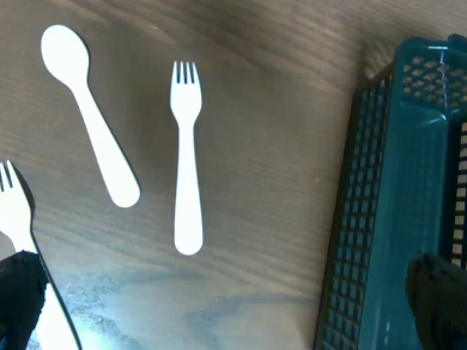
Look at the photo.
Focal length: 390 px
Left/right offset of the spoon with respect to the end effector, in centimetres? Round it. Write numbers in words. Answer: eleven centimetres left
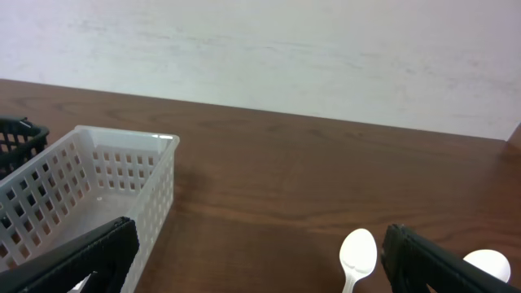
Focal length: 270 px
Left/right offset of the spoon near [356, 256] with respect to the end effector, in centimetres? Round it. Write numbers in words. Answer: ten centimetres right
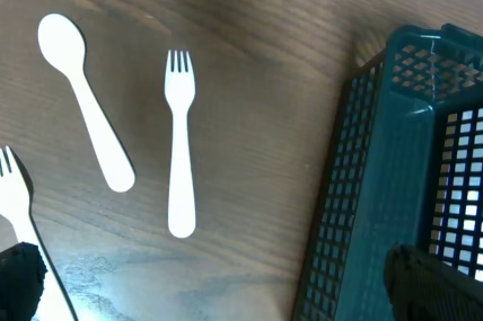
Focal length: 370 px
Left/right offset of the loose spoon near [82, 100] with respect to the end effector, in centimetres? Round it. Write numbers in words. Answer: eleven centimetres left
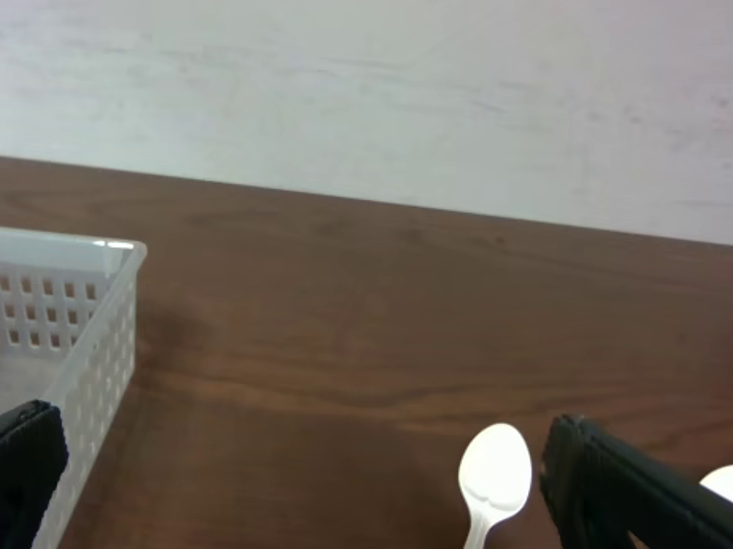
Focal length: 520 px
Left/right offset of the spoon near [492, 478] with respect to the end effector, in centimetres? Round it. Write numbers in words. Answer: ten centimetres right
